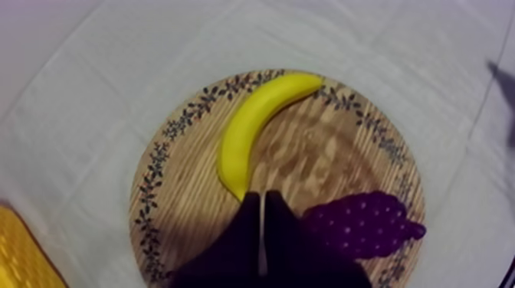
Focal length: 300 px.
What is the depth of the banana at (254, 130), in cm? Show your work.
Actual span ≈ 13.9 cm
Edge pixels: (220, 180), (296, 72)
Span in pixels = sqrt((296 - 220)^2 + (180 - 72)^2) = 132 px
Distance from the camera = focal length * actual span / span in pixels = 300 * 13.9 / 132 = 31.6 cm
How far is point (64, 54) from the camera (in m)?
0.38
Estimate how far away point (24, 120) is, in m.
0.35
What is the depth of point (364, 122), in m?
0.32
